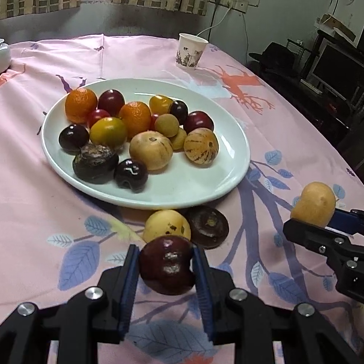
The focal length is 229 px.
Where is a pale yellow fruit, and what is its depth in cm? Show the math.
Location: (167, 225)
Edge pixels: (144, 226), (189, 225)
Size in pixels = √((189 − 144)² + (226 − 225)²) = 45 px
Real size ≈ 3.8 cm
Distance = focal length × real size ÷ size in pixels = 229 × 3.8 ÷ 45 = 19.3 cm
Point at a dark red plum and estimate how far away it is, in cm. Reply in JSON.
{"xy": [167, 265], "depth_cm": 11.4}
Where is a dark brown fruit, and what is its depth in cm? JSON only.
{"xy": [209, 226], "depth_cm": 20.3}
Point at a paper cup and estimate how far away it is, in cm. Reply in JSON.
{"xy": [192, 51], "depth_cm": 45.8}
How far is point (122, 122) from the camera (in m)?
0.244
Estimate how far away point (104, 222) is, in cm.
19.9
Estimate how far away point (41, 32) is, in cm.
81.2
